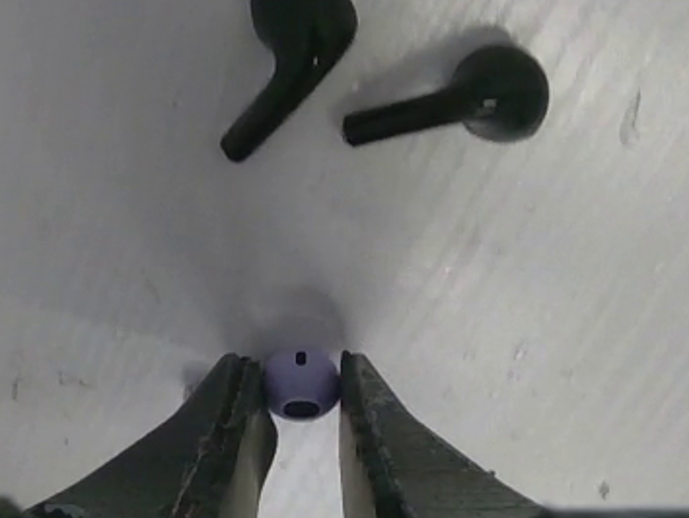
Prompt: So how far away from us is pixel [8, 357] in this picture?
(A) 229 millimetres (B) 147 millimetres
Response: B

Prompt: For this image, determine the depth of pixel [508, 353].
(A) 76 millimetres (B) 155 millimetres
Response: B

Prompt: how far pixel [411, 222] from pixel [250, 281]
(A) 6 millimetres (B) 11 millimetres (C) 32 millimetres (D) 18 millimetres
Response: C

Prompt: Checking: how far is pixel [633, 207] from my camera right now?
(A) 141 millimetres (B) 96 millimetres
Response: A

